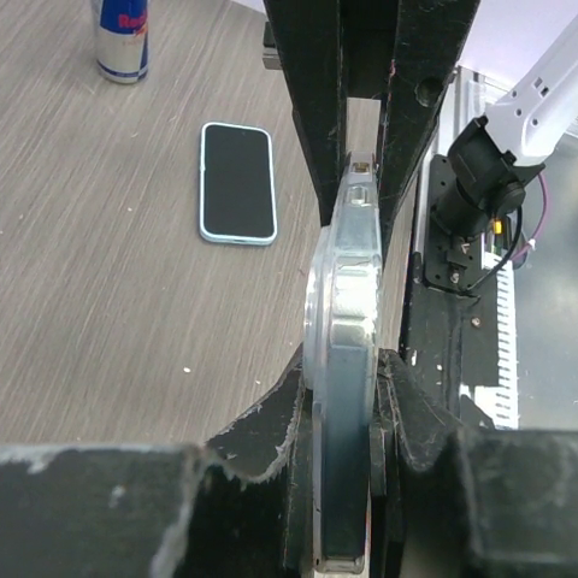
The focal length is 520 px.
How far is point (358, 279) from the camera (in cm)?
9.0
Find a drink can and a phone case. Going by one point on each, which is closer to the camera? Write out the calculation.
Drink can: at (123, 36), depth ~ 52.5 cm
Phone case: at (346, 302), depth ~ 8.7 cm
Comparison: 8.7 < 52.5
Answer: phone case
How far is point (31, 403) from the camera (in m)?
0.401
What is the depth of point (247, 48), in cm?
66.9
